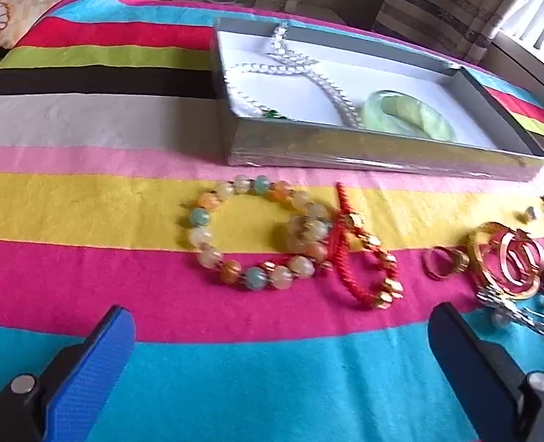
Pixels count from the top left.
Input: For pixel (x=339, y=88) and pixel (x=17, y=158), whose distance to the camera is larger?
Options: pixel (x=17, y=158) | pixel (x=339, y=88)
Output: pixel (x=339, y=88)
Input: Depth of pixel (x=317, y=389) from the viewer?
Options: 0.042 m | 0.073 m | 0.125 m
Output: 0.125 m
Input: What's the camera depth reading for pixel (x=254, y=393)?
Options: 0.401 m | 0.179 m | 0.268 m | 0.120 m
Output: 0.120 m
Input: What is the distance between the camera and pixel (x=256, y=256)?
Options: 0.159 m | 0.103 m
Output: 0.159 m
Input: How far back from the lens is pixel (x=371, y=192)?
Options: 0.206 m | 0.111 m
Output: 0.206 m
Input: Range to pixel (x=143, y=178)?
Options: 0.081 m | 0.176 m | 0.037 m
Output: 0.176 m
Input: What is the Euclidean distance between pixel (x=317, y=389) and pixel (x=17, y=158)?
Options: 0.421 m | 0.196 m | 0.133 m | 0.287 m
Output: 0.196 m
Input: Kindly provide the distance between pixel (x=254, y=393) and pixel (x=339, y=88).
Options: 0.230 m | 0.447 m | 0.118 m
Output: 0.230 m
